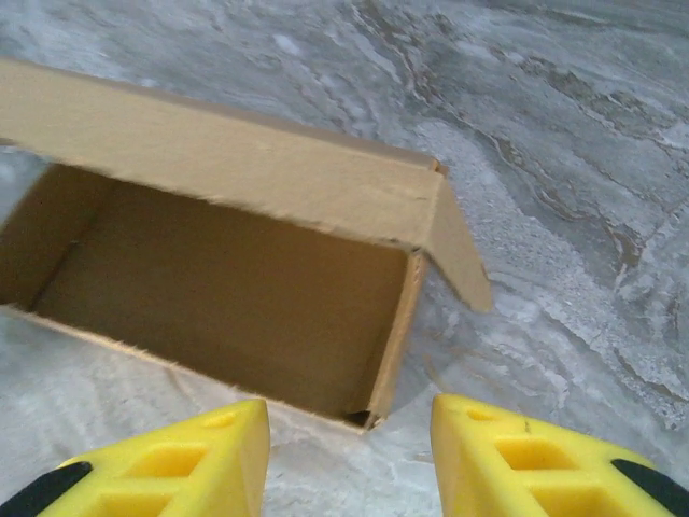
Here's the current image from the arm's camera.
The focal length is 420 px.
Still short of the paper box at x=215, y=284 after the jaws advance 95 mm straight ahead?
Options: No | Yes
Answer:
Yes
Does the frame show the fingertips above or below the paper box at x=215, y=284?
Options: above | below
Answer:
below
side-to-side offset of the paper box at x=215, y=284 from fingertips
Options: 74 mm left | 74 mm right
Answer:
74 mm left
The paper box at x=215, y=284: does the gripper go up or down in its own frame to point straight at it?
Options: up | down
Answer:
down
